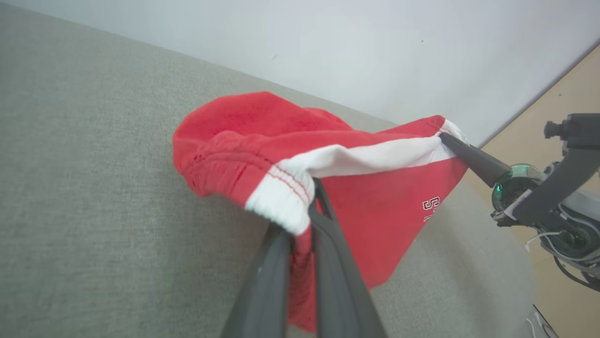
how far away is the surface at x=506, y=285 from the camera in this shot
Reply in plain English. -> The camera is 14 in from the surface at x=506, y=285.
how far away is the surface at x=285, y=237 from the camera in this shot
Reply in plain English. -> The camera is 3 in from the surface at x=285, y=237.
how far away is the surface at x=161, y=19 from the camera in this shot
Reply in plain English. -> The camera is 16 in from the surface at x=161, y=19.
